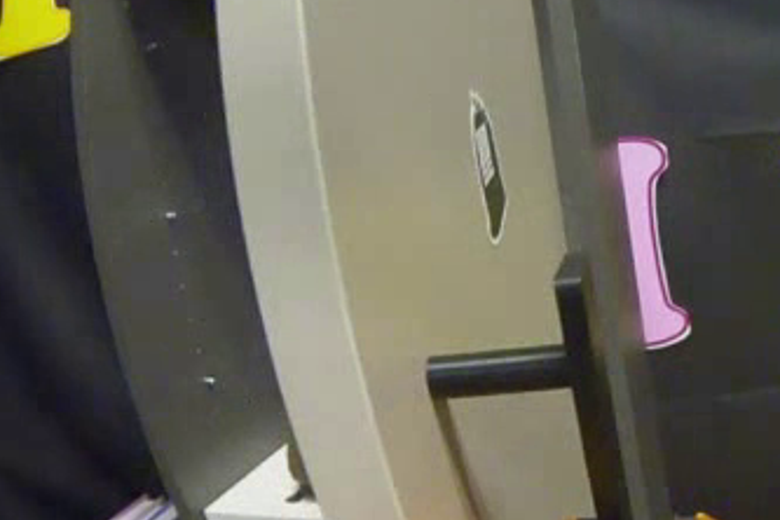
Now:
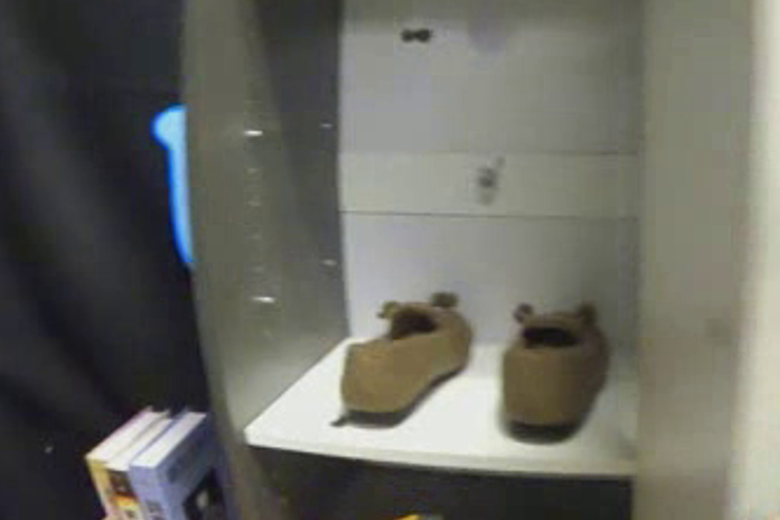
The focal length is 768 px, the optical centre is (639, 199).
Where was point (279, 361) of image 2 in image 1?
[239, 441]
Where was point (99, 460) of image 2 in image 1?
out of view
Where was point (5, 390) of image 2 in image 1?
[30, 491]
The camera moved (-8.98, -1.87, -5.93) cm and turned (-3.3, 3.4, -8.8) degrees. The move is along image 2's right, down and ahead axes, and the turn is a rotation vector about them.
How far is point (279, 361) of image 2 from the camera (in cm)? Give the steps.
Match in image 1: (239, 441)
Lens distortion: too large to triangulate
Depth ≈ 62.8 cm
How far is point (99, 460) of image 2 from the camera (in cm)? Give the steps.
Match in image 1: out of view, so can't triangulate
Depth ≈ 57.9 cm
